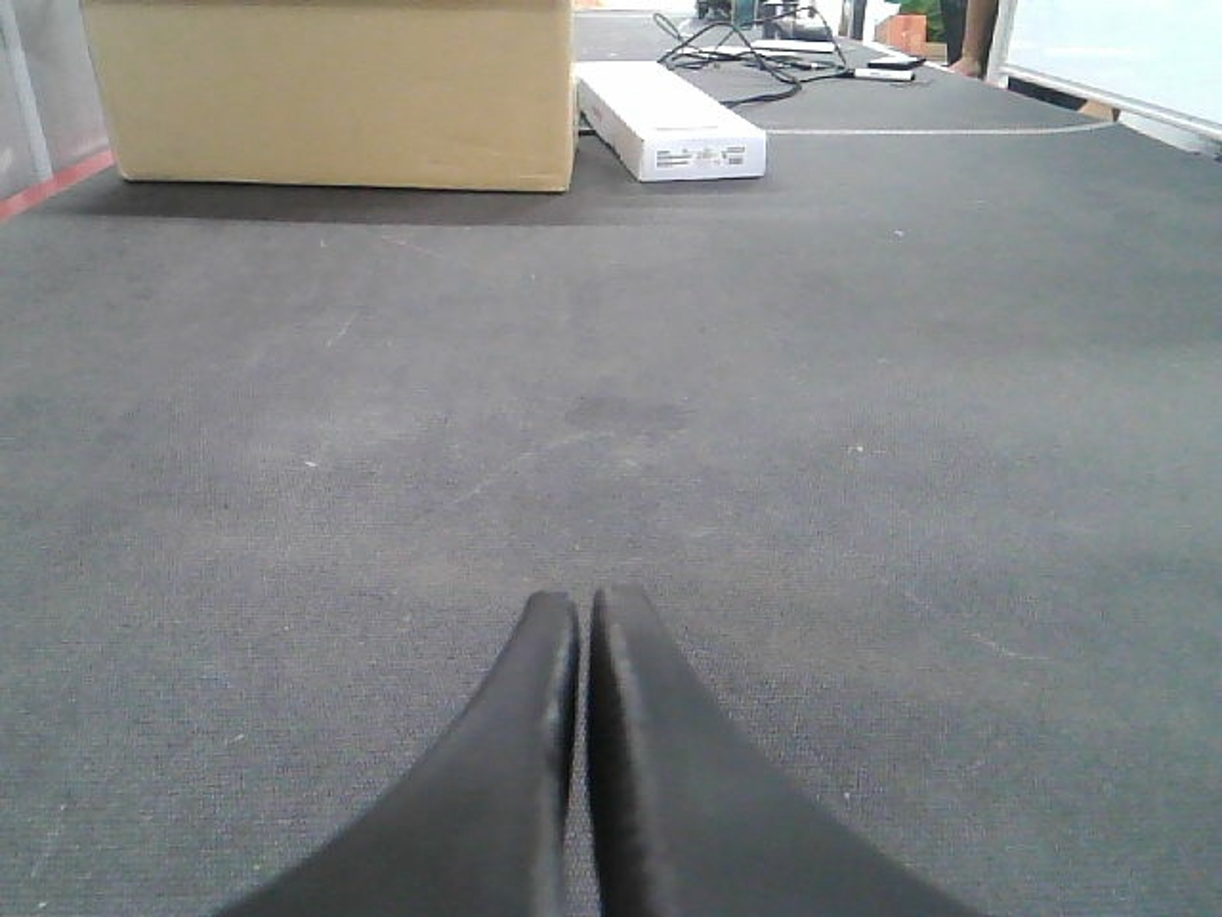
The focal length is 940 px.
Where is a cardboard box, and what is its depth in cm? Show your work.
Location: (401, 94)
Endpoints: (102, 95), (571, 95)
Apparent span = 571 - 102 = 469 px
Actual span ~ 45.0 cm
Distance = focal length * actual span / apparent span = 940 * 45.0 / 469 = 90.2 cm
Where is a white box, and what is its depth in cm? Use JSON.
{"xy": [669, 128], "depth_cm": 102.5}
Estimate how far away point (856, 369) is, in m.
0.58
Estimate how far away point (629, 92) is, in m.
1.22
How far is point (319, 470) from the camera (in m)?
0.47
